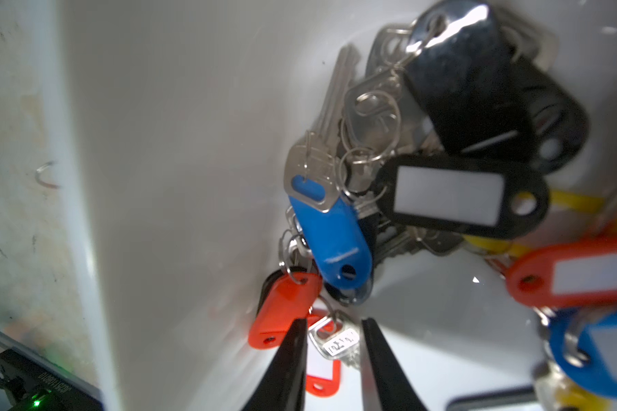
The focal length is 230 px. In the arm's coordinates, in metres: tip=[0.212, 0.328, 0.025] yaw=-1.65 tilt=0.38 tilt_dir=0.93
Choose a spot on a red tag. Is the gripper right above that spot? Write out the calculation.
Red tag: at (283, 309)
Going straight down, the gripper lands at: (333, 313)
Gap right in the image ~ -0.018 m
Gap up in the image ~ 0.006 m
Image right, in the arm's axes = (cos(yaw), sin(yaw)) = (cos(-1.65), sin(-1.65)) = (-0.079, -0.997)
Image up, in the arm's axes = (-sin(yaw), cos(yaw)) = (0.997, -0.079)
Move = gap right * image right + gap up * image up = -0.018 * (-0.079, -0.997) + 0.006 * (0.997, -0.079) = (0.007, 0.017) m
New position = tip + move = (0.212, 0.328) + (0.007, 0.017) = (0.219, 0.345) m
Length of the move = sqrt(0.007**2 + 0.017**2) = 0.018 m
Lined up (within 0.02 m)? 0.018 < 0.02, so yes
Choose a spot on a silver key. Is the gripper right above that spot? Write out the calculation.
Silver key: at (338, 341)
Going straight down, the gripper lands at: (333, 313)
Gap right in the image ~ 0.003 m
Gap up in the image ~ -0.015 m
Image right, in the arm's axes = (cos(yaw), sin(yaw)) = (cos(-1.65), sin(-1.65)) = (-0.079, -0.997)
Image up, in the arm's axes = (-sin(yaw), cos(yaw)) = (0.997, -0.079)
Move = gap right * image right + gap up * image up = 0.003 * (-0.079, -0.997) + (-0.015) * (0.997, -0.079) = (-0.015, -0.002) m
New position = tip + move = (0.212, 0.328) + (-0.015, -0.002) = (0.197, 0.326) m
Length of the move = sqrt((-0.015)**2 + (-0.002)**2) = 0.015 m
Lined up (within 0.02 m)? 0.015 < 0.02, so yes
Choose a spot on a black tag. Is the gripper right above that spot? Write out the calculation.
Black tag: at (450, 199)
Going straight down, the gripper lands at: (333, 313)
Gap right in the image ~ 0.039 m
Gap up in the image ~ 0.056 m
Image right, in the arm's axes = (cos(yaw), sin(yaw)) = (cos(-1.65), sin(-1.65)) = (-0.079, -0.997)
Image up, in the arm's axes = (-sin(yaw), cos(yaw)) = (0.997, -0.079)
Move = gap right * image right + gap up * image up = 0.039 * (-0.079, -0.997) + 0.056 * (0.997, -0.079) = (0.053, -0.043) m
New position = tip + move = (0.212, 0.328) + (0.053, -0.043) = (0.265, 0.285) m
Length of the move = sqrt(0.053**2 + (-0.043)**2) = 0.068 m
Lined up (within 0.02 m)? 0.068 >= 0.02, so no
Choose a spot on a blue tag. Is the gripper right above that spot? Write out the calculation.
Blue tag: at (329, 242)
Going straight down, the gripper lands at: (333, 313)
Gap right in the image ~ 0.000 m
Gap up in the image ~ 0.036 m
Image right, in the arm's axes = (cos(yaw), sin(yaw)) = (cos(-1.65), sin(-1.65)) = (-0.079, -0.997)
Image up, in the arm's axes = (-sin(yaw), cos(yaw)) = (0.997, -0.079)
Move = gap right * image right + gap up * image up = 0.000 * (-0.079, -0.997) + 0.036 * (0.997, -0.079) = (0.036, -0.003) m
New position = tip + move = (0.212, 0.328) + (0.036, -0.003) = (0.248, 0.325) m
Length of the move = sqrt(0.036**2 + (-0.003)**2) = 0.036 m
Lined up (within 0.02 m)? 0.036 >= 0.02, so no
